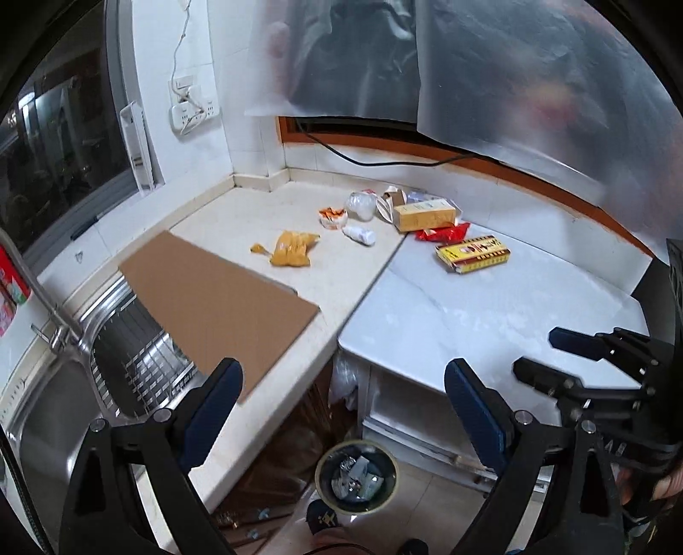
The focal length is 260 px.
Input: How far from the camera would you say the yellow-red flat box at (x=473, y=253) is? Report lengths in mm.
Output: 388mm
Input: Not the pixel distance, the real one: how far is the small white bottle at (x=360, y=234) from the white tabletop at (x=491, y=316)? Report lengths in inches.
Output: 9.8in
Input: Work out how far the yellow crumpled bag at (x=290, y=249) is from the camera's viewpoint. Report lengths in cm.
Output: 40.7cm
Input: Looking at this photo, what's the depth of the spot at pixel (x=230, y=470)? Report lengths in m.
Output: 0.202m
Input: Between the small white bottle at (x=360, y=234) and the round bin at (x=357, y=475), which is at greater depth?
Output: the round bin
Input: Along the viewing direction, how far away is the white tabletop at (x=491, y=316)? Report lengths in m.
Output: 0.328m
